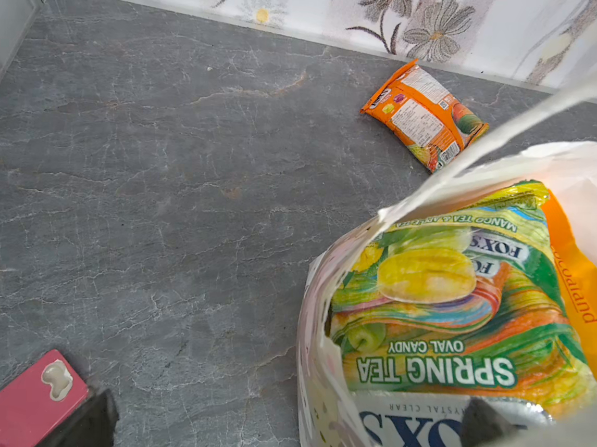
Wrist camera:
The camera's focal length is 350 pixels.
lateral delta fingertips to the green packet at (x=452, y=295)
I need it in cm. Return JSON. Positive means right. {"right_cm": 8.5}
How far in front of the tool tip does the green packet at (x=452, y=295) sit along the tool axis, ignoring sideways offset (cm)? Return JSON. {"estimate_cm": 7.9}
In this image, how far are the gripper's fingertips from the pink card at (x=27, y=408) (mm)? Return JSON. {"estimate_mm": 289}
